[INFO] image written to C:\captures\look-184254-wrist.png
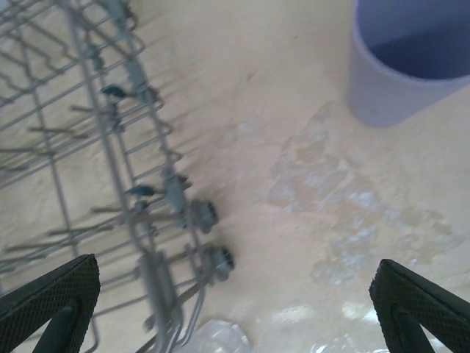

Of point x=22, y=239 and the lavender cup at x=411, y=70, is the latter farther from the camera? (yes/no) No.
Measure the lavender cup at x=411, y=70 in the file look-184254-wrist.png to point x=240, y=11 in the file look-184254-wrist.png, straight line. 0.188 m.
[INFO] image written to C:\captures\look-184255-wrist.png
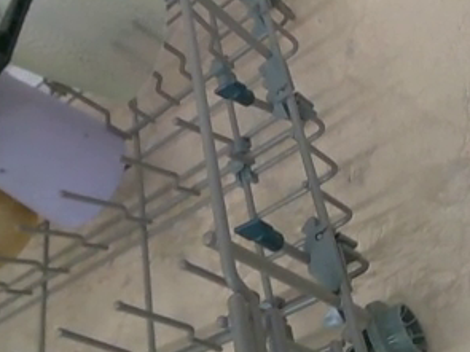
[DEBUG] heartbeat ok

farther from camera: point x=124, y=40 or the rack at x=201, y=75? Point x=124, y=40.
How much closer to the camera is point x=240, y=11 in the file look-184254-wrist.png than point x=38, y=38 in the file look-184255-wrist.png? 0.068 m.
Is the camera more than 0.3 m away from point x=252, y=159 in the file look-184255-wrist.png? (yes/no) Yes.
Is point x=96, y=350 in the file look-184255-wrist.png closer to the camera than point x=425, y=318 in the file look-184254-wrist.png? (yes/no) No.
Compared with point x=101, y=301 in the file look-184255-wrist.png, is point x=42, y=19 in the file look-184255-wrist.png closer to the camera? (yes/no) Yes.
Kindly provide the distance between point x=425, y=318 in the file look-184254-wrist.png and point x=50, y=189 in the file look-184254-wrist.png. 0.399 m.
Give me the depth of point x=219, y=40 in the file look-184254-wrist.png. 0.326 m.
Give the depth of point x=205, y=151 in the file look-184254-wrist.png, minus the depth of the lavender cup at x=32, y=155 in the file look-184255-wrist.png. -0.086 m.
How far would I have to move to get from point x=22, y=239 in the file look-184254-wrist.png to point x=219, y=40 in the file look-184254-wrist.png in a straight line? 0.345 m.
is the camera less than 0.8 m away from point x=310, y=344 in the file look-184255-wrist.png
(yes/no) Yes.
